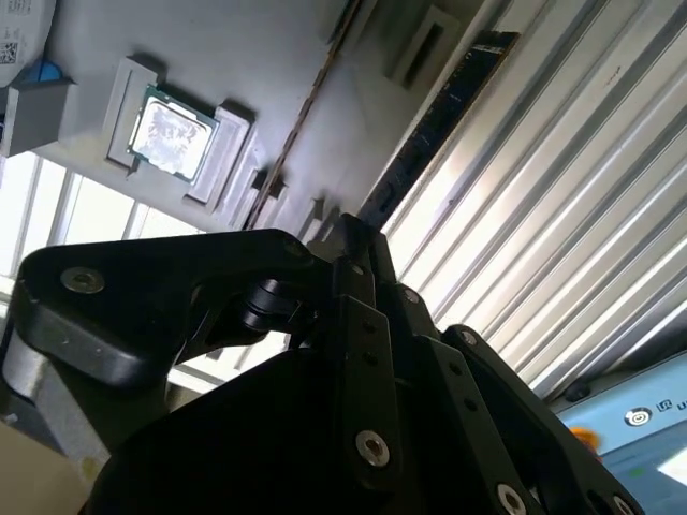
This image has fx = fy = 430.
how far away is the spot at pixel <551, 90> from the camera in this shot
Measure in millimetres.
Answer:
About 219mm from the camera.
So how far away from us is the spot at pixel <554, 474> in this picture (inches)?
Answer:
About 3in from the camera.
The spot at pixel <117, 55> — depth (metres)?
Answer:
That's 0.20m.
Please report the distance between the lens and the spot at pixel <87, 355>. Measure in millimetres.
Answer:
Its depth is about 65mm.
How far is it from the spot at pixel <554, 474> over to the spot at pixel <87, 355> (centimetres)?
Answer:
9cm or so.
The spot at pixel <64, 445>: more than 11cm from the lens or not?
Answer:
No.
